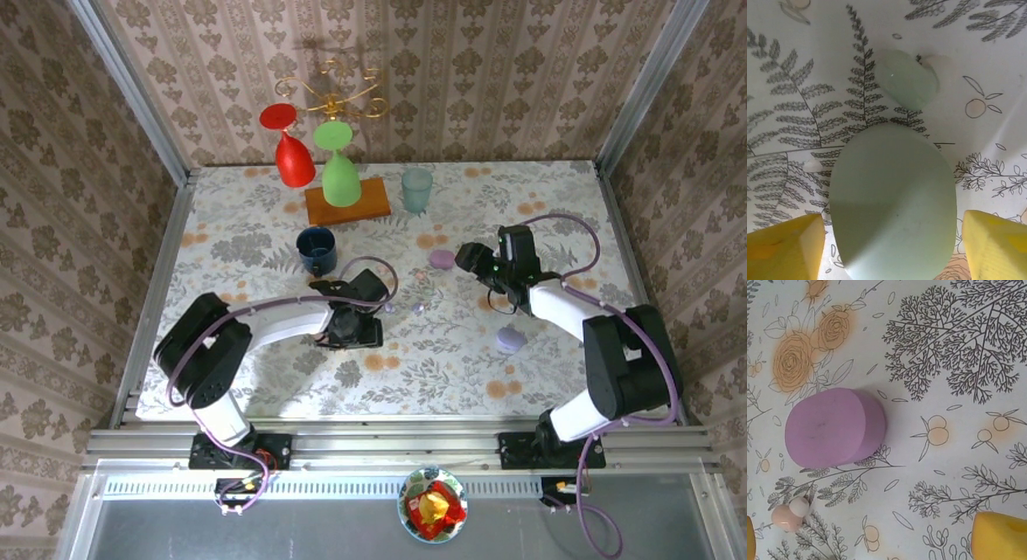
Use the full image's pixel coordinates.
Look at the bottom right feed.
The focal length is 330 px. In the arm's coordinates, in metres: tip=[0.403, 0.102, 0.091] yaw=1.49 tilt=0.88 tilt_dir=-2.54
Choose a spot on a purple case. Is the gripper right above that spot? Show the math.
Purple case: at (834, 427)
Spot straight below the gripper: (960, 506)
Gap right in the picture ≈ -0.052 m
Gap up in the picture ≈ 0.040 m
Picture right, in the arm's axes = (cos(yaw), sin(yaw)) = (cos(1.49), sin(1.49)) = (0.081, 0.997)
Picture up, in the arm's axes = (-sin(yaw), cos(yaw)) = (-0.997, 0.081)
Move = gap right * picture right + gap up * picture up = -0.052 * (0.081, 0.997) + 0.040 * (-0.997, 0.081) = (-0.044, -0.049) m
Target = tip + move = (0.403, 0.102) + (-0.044, -0.049) = (0.359, 0.053) m
Distance to move = sqrt((-0.044)^2 + (-0.049)^2) = 0.066 m
Lined up (within 0.02 m)? 0.066 >= 0.02, so no
